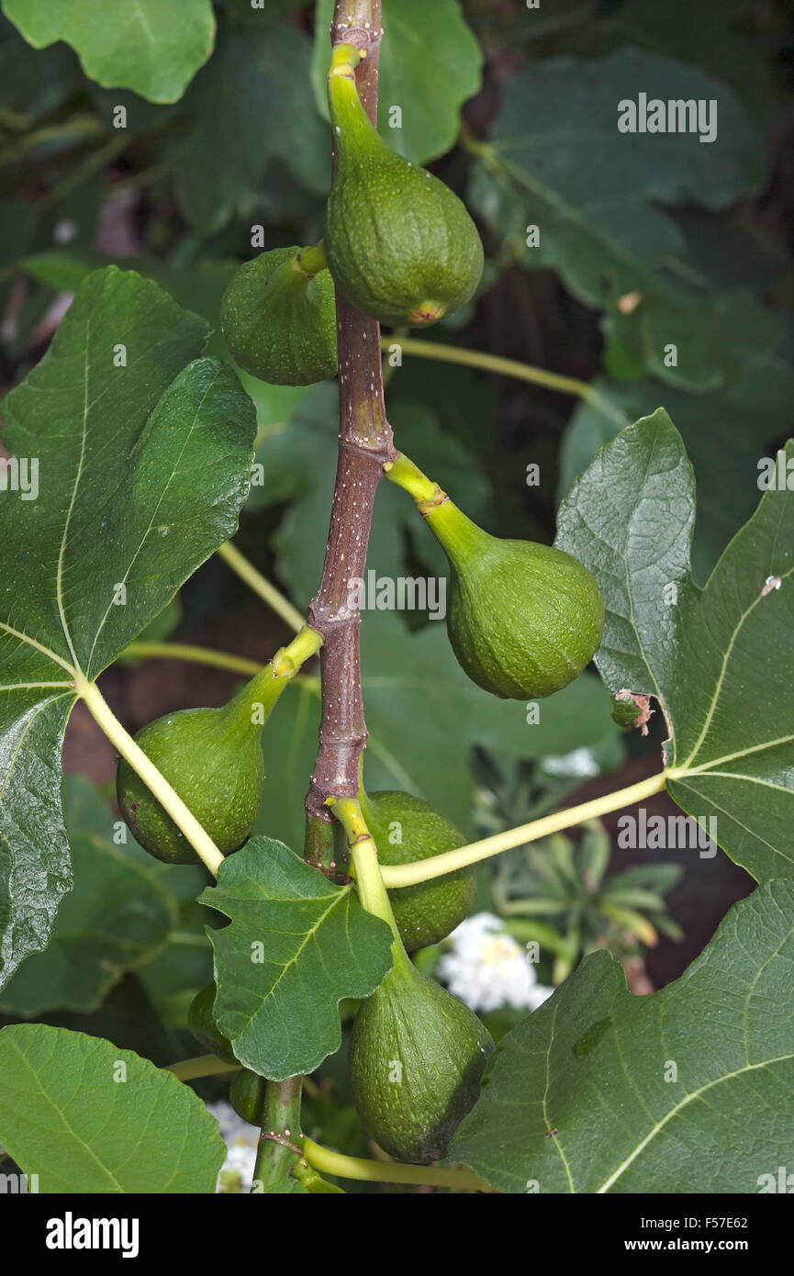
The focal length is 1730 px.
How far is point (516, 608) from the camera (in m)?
0.43
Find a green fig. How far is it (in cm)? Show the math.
Position in the image: (394, 225)
Edge pixels: (329, 74), (434, 321)
Apparent size = √((434 − 329)² + (321 − 74)²) = 268 px
Physical size ≈ 6.2 cm
Depth = focal length × physical size ÷ apparent size = 1730 × 6.2 ÷ 268 = 40.0 cm
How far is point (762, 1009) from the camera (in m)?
0.44
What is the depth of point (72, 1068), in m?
0.43
